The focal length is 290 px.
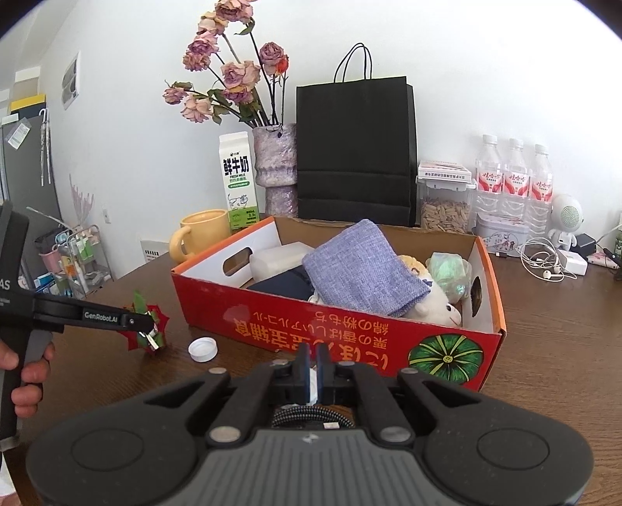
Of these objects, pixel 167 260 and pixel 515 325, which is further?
pixel 167 260

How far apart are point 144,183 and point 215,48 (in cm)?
83.0

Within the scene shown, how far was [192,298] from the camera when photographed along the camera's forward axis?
11.72 inches

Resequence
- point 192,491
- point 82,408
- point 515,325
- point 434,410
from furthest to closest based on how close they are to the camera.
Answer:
point 515,325
point 82,408
point 434,410
point 192,491

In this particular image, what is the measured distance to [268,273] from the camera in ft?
1.220

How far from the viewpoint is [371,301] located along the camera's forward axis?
0.267 meters

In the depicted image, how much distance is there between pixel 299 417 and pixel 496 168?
58.7 cm

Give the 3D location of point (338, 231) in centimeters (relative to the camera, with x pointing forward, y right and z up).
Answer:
(43.6, 4.1, 7.6)

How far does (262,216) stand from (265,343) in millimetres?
553

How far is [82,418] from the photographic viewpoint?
0.048 m

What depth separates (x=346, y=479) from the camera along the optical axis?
4.2cm

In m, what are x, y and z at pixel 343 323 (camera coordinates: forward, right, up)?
(0.223, 0.025, -0.033)

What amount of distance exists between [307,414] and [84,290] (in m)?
1.892

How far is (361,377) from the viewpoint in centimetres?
8.8

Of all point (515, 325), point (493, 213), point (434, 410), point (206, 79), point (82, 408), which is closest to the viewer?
point (434, 410)

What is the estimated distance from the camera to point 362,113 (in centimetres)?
50.1

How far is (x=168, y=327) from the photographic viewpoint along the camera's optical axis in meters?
0.329

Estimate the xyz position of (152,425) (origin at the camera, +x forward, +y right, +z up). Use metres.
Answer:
(0.053, -0.036, -0.033)

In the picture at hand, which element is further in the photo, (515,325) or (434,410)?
(515,325)

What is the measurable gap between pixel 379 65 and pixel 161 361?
27.85 inches

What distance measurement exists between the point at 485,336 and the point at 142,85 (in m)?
1.366

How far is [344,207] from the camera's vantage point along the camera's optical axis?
0.604 metres

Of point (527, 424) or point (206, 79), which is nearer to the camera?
point (527, 424)
